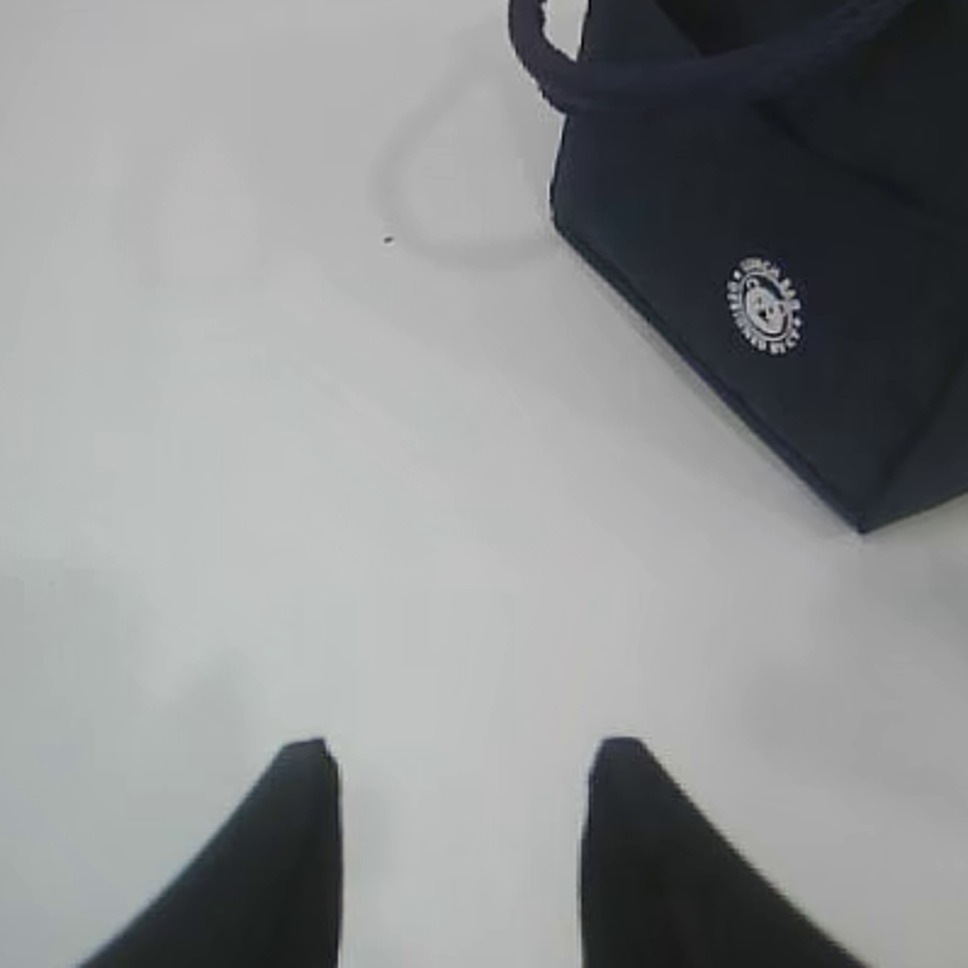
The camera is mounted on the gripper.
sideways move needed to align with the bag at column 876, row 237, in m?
right 0.124 meters

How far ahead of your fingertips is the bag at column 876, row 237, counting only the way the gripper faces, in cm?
26.0 centimeters

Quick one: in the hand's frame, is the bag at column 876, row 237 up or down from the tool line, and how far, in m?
up 0.024 meters

